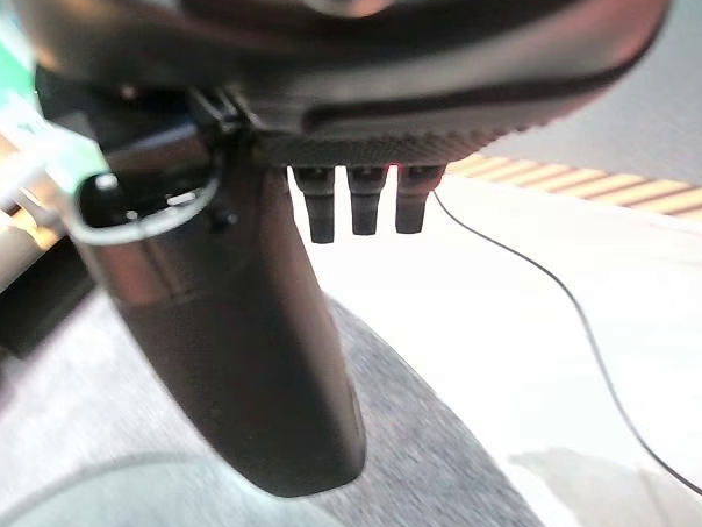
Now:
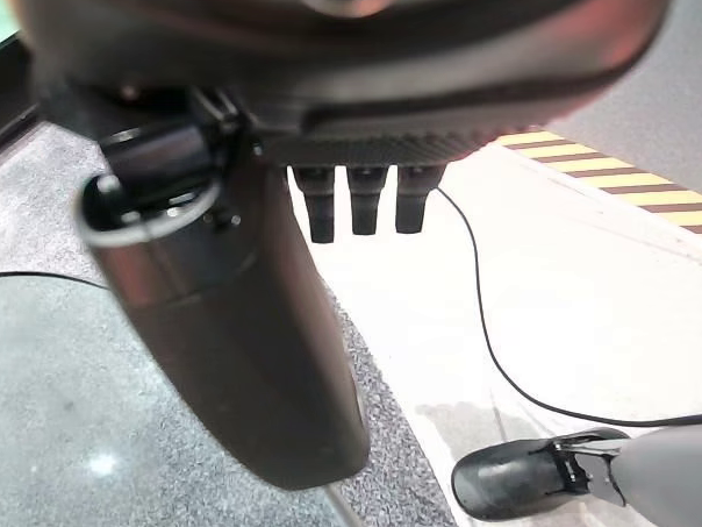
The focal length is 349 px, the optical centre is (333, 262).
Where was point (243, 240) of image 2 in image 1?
on the gripper
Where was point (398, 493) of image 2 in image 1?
out of view
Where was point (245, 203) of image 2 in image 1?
on the gripper
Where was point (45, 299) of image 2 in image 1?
[132, 404]
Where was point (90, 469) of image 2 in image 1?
out of view
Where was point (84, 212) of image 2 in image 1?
on the gripper
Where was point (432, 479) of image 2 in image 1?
out of view
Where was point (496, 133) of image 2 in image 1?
on the gripper
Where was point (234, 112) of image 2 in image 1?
on the gripper
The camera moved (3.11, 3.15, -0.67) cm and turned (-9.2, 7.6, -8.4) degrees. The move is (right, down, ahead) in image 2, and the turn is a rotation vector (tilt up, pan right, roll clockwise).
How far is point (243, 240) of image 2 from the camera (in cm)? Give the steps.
In image 1: it moves with the camera, so can't triangulate
Depth ~ 6.9 cm
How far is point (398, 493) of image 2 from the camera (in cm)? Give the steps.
In image 1: out of view, so can't triangulate
Depth ~ 44.0 cm
